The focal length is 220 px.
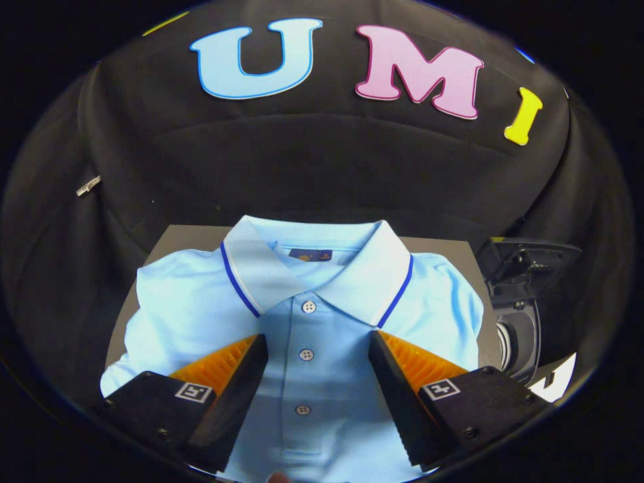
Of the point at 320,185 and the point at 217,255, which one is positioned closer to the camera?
the point at 217,255

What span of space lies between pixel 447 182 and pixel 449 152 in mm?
131

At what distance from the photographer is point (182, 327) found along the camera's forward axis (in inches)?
5.23

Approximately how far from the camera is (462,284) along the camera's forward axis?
0.523 ft

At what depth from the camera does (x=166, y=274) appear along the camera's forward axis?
0.160m

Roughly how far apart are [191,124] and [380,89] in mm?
524

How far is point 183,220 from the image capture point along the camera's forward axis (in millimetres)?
773

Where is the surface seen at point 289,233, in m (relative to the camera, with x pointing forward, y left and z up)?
(0.220, 0.033, 0.009)

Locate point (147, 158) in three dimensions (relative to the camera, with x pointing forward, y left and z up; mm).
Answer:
(509, 583, 329)

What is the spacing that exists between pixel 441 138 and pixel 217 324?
0.718m

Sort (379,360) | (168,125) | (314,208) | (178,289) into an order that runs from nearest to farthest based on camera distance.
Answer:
(379,360)
(178,289)
(168,125)
(314,208)

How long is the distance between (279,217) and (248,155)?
28.6 cm

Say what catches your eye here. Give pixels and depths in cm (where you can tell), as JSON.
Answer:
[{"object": "grey table", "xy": [180, 238], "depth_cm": 22.1}, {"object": "washing machine", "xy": [522, 322]}, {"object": "folded light blue polo shirt", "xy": [314, 315], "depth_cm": 14.3}, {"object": "small metal clip", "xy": [88, 186]}]

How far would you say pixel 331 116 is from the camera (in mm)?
493

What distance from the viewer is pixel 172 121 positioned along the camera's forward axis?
0.427m

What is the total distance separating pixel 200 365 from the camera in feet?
0.288

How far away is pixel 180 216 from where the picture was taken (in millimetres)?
755

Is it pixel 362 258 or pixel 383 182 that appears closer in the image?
pixel 362 258
